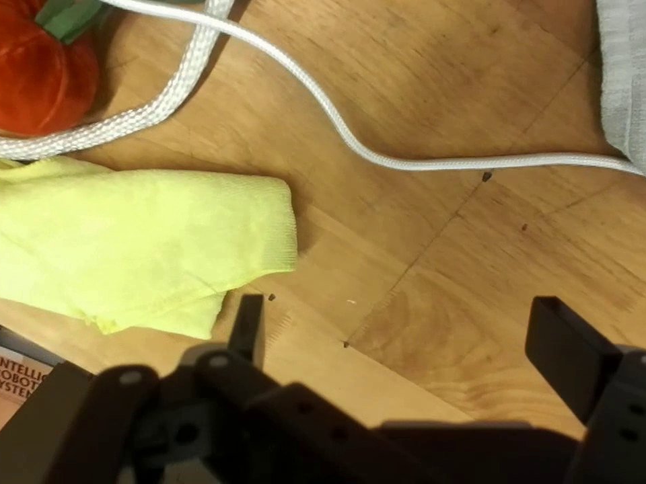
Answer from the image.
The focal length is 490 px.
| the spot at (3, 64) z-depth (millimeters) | 229 |
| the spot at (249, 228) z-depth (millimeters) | 295 |
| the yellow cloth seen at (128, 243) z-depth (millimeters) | 294 |
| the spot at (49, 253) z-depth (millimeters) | 286 |
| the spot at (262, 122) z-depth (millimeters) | 298 |
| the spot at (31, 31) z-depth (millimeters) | 235 |
